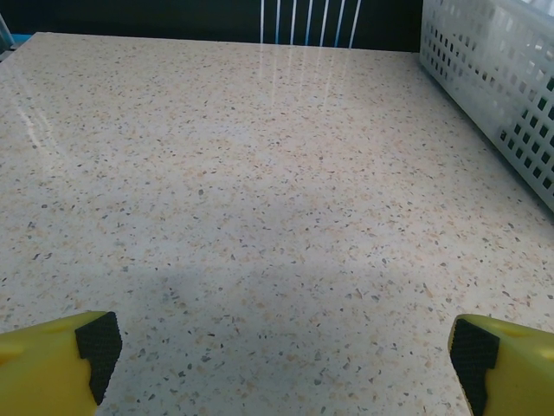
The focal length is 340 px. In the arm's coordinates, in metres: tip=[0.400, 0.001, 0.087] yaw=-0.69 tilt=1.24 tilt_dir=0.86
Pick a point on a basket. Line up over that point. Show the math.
Basket: at (487, 49)
Going straight down, the gripper lands at: (269, 403)
Error right in the picture ~ 0.159 m
Error up in the picture ~ 0.232 m
Picture right, in the arm's axes = (cos(yaw), sin(yaw)) = (cos(-0.69), sin(-0.69)) = (0.771, -0.637)
Picture up, in the arm's axes = (-sin(yaw), cos(yaw)) = (0.637, 0.771)
Move = error right * picture right + error up * picture up = 0.159 * (0.771, -0.637) + 0.232 * (0.637, 0.771) = (0.270, 0.078) m
Target = tip + move = (0.400, 0.001) + (0.270, 0.078) = (0.670, 0.079) m
Distance to move = sqrt(0.270**2 + 0.078**2) = 0.281 m
Lined up already (within 0.02 m)? 0.281 >= 0.02, so no
